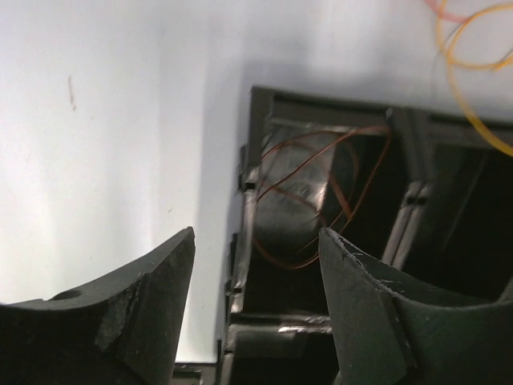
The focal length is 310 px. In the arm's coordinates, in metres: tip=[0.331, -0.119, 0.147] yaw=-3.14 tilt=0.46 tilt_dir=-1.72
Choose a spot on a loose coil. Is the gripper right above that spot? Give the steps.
Loose coil: at (309, 201)
Going straight down, the gripper lands at: (249, 183)
Error right in the image ≈ 0.060 m
Error up in the image ≈ -0.052 m
Image right, in the arm's axes = (cos(yaw), sin(yaw)) = (cos(-3.14), sin(-3.14)) = (-1.000, -0.002)
Image up, in the arm's axes = (-sin(yaw), cos(yaw)) = (0.002, -1.000)
Move = error right × image right + error up × image up = 0.060 × (-1.000, -0.002) + (-0.052) × (0.002, -1.000) = (-0.060, 0.052) m
New position = tip + move = (0.331, -0.119) + (-0.060, 0.052) = (0.271, -0.067) m
Distance to move = √((-0.060)² + 0.052²) = 0.079 m
Lined up (within 0.02 m)? 0.079 ≥ 0.02, so no
